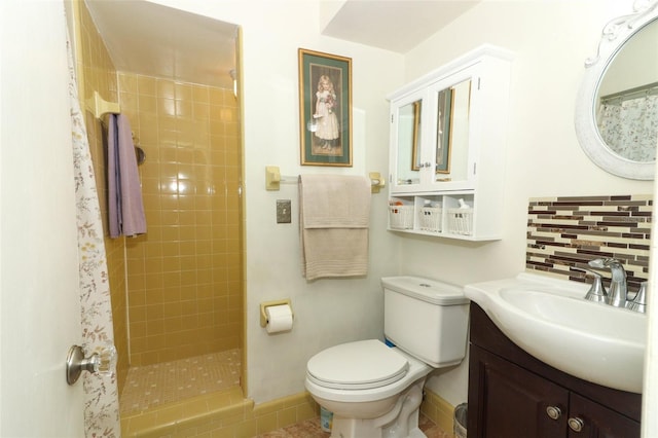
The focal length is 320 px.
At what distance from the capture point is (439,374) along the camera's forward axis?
1.74 meters

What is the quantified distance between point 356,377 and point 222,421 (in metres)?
0.81

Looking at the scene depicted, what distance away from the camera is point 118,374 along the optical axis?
5.85ft

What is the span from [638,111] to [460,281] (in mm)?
940

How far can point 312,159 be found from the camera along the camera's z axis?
173cm

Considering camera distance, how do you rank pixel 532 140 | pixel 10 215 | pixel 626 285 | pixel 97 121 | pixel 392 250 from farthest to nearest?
1. pixel 392 250
2. pixel 97 121
3. pixel 532 140
4. pixel 626 285
5. pixel 10 215

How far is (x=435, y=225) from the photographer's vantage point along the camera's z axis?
154cm

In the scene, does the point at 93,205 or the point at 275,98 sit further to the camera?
the point at 275,98

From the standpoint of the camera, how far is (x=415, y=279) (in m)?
1.82

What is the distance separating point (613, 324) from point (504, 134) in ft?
2.68

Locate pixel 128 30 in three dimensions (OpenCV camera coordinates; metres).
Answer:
(-1.02, -0.96, 1.60)

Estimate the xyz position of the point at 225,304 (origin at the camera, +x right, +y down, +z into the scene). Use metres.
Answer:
(-0.81, 0.67, 2.47)

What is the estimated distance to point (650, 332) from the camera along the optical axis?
1.17 feet

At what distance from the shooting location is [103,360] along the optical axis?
0.72m

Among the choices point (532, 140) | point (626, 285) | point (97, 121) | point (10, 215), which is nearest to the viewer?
point (10, 215)

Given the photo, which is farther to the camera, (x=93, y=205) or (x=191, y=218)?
(x=191, y=218)

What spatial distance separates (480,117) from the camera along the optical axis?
4.29 ft

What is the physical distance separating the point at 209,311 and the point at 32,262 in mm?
2108

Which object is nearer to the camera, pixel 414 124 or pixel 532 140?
pixel 532 140

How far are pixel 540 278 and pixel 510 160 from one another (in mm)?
502

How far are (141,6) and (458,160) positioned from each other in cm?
158

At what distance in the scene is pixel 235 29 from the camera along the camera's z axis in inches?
62.4

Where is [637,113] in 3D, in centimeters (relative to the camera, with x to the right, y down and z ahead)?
(97, -33, 99)
